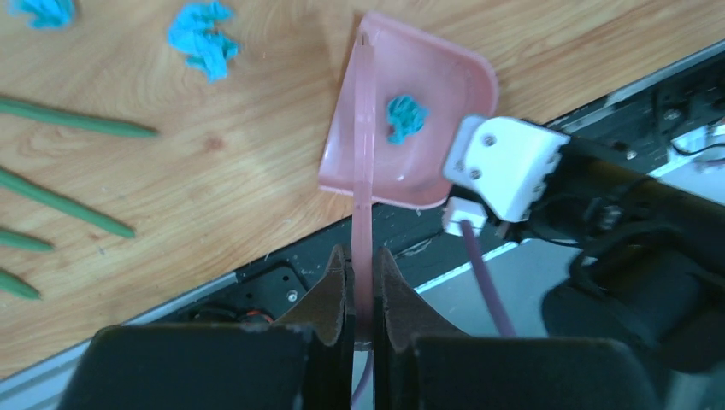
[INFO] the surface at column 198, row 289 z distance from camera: 356 mm
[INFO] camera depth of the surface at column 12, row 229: 291 mm
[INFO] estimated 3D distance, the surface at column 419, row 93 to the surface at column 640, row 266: 216 mm
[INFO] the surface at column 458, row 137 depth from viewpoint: 210 mm
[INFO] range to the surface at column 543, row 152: 207 mm
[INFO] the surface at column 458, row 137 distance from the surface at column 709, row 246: 128 mm
